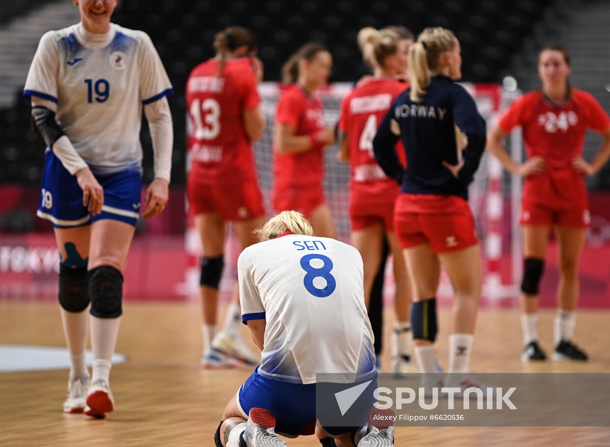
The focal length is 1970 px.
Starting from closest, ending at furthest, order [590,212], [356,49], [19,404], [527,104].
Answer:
1. [19,404]
2. [527,104]
3. [590,212]
4. [356,49]

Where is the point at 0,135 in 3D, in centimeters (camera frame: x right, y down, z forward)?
(-487, -140, 3154)

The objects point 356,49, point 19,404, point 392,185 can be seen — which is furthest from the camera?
point 356,49

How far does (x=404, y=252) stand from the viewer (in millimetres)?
10384

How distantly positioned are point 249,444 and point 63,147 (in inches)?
101

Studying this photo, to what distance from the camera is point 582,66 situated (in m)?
32.8

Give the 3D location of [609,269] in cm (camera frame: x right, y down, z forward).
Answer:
(354, 54, 2295)

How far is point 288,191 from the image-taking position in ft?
45.4

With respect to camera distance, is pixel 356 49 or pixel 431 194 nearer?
pixel 431 194

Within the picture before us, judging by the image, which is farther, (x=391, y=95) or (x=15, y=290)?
(x=15, y=290)

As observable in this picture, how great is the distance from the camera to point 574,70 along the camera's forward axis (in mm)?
32705

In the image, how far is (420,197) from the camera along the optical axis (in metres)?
10.0

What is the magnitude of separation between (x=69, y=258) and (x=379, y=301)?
3651 millimetres

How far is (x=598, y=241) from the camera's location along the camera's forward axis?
2446cm

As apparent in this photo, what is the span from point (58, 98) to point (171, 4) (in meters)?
26.1

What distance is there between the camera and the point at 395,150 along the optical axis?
10948mm

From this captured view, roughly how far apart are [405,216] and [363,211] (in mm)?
1975

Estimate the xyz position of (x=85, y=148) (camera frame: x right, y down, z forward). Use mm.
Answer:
(-1019, -347, 9155)

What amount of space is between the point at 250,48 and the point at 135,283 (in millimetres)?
12029

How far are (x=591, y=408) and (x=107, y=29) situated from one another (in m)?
2.95

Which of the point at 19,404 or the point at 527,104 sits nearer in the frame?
the point at 19,404

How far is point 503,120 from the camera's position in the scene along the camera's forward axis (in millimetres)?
14115

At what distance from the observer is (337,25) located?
33.4 meters
